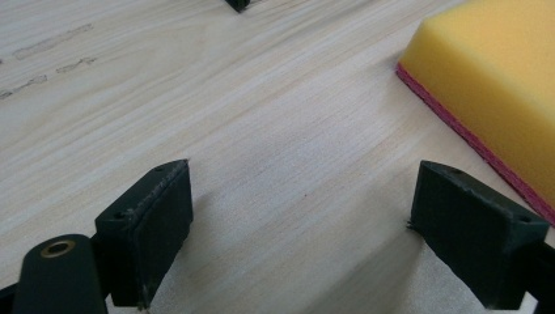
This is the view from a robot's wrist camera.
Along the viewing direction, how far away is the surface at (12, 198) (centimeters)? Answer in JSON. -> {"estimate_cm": 10.9}
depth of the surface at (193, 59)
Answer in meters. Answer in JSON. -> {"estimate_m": 0.143}
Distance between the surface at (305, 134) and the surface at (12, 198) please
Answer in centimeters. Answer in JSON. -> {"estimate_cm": 11.8}
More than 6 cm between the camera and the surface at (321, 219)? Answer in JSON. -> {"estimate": true}
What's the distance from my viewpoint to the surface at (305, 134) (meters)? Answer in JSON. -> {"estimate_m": 0.122}
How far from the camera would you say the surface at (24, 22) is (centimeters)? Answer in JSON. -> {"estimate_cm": 15.6}
